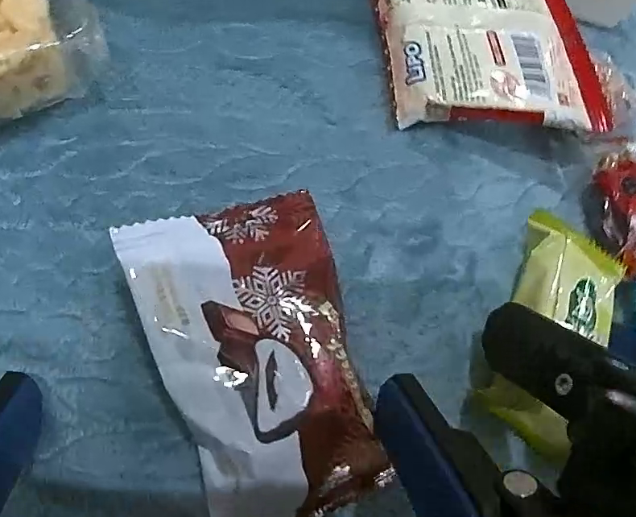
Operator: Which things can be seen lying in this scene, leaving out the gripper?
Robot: A brown-and-white packet, a yellow-green packet, a red-and-white packet with a barcode, a shiny red wrapped item and a clear bag with pale yellow contents are in view.
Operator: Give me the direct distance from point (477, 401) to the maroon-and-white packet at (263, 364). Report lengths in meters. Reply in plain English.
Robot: About 0.069 m.
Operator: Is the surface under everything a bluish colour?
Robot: Yes, it is bluish.
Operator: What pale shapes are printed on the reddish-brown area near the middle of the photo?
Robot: Pale snowflakes are printed on it.
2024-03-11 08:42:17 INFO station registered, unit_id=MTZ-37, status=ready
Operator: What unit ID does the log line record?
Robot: MTZ-37
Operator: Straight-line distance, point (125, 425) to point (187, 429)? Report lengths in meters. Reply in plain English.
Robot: About 0.015 m apart.
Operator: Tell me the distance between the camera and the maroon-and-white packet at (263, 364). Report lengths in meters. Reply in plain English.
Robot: Roughly 0.111 m from the viewpoint.
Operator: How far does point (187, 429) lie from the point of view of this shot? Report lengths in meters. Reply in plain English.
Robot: 0.111 m from the camera.
